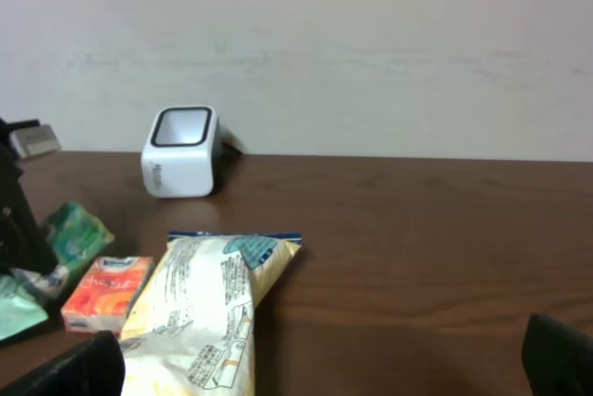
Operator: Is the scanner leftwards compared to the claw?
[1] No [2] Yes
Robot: 2
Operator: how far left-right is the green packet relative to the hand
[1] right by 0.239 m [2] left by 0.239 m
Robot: 2
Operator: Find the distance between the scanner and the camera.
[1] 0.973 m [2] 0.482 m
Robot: 2
